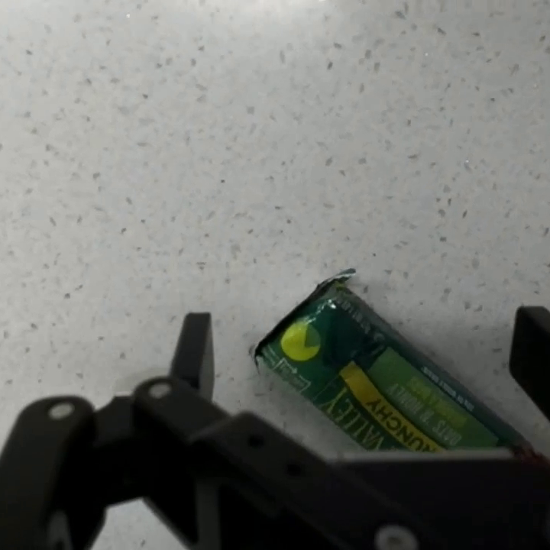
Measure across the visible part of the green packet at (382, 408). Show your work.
Actual size: about 3.9 cm
Opposite edges: (353, 439), (430, 360)
Size in pixels = sqrt((430 - 353)^2 + (439 - 360)^2) = 110 px
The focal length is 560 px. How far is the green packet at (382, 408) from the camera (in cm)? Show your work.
Distance from the camera = focal length * actual size / size in pixels = 560 * 3.9 / 110 = 19.9 cm
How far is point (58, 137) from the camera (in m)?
0.217
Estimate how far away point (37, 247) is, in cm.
22.5
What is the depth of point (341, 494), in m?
0.077
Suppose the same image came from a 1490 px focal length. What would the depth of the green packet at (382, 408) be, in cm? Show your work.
Distance from the camera = focal length * actual size / size in pixels = 1490 * 3.9 / 110 = 52.8 cm
